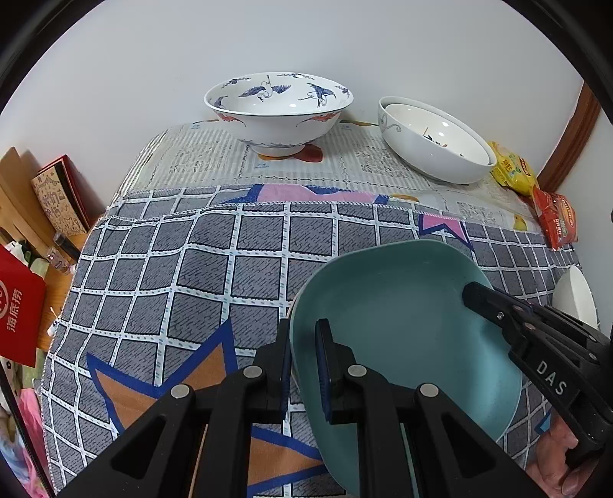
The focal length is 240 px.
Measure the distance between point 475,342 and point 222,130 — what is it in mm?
399

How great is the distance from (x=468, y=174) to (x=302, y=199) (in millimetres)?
219

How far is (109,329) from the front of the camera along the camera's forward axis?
0.448 feet

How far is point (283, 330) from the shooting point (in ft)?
0.35

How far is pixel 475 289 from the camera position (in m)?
0.13

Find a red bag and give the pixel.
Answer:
(15, 306)

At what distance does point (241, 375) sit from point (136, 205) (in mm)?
245

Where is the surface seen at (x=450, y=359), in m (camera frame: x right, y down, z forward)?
(0.099, 0.062, 0.127)

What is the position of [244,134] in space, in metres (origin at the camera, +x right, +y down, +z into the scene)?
(-0.062, -0.140, 0.217)

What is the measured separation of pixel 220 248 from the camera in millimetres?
185

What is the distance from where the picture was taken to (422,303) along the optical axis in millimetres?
141

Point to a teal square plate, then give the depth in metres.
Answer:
(402, 326), 0.135 metres

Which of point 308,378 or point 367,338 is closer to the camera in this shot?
point 308,378

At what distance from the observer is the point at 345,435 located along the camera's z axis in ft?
0.32

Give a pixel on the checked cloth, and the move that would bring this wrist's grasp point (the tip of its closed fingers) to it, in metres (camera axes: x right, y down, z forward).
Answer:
(191, 268), offset (-0.085, -0.033, 0.037)

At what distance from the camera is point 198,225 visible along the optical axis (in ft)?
0.63

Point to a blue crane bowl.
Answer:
[277, 111]

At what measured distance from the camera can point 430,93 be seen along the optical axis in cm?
28.9

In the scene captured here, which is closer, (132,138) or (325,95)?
(325,95)

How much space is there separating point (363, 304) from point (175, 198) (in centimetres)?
21.5
